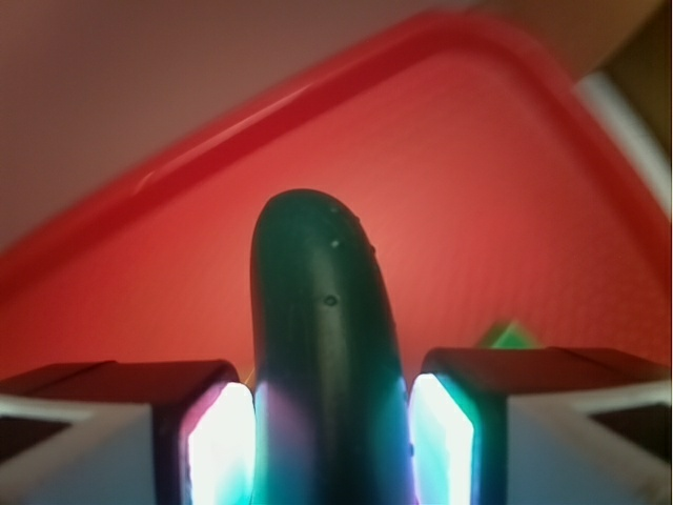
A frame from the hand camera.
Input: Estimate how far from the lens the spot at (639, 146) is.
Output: 0.195 m
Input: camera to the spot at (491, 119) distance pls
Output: 0.194 m
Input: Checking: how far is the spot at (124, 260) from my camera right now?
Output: 0.188 m
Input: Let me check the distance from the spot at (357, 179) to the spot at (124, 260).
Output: 0.136 m
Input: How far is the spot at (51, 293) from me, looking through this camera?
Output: 0.186 m
